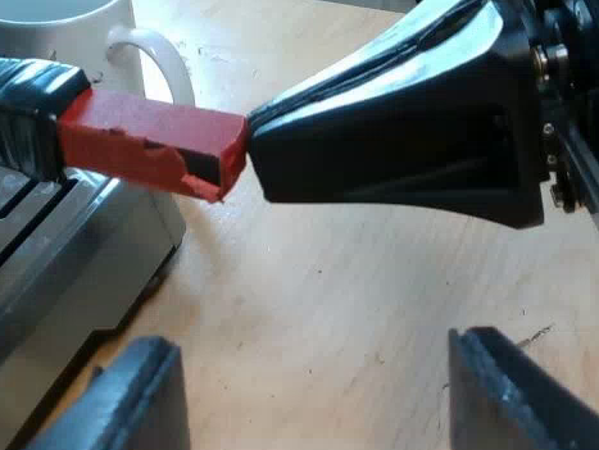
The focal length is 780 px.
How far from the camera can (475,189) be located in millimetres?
179

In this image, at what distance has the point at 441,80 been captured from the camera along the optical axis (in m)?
0.164

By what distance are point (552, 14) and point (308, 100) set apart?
0.058 m

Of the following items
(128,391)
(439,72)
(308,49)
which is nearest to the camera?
(128,391)

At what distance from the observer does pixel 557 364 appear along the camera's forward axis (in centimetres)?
33.2

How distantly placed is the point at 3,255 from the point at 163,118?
14.1cm

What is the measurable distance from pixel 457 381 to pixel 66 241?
0.224 m

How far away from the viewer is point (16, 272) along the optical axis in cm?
29.3

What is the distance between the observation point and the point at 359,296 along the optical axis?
0.363 m

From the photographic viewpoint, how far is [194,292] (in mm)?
365

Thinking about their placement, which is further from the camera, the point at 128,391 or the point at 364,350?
the point at 364,350

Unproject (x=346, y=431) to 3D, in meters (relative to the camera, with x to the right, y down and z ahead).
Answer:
(0.019, 0.081, 0.307)

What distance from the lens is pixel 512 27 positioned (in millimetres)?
164

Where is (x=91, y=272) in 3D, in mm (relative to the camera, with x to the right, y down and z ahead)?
(-82, 19, 308)

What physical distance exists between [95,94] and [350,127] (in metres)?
0.071

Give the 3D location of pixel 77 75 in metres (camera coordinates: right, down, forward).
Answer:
(-0.058, -0.039, 0.203)

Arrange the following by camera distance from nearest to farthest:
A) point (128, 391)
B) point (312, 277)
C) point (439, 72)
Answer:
1. point (128, 391)
2. point (439, 72)
3. point (312, 277)

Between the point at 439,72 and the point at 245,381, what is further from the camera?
the point at 245,381

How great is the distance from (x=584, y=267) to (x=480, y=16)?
23.2 cm

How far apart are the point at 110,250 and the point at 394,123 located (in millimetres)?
179

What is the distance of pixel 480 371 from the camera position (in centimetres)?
10.2

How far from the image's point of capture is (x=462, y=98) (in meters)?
0.164

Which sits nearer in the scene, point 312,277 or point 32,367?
point 32,367
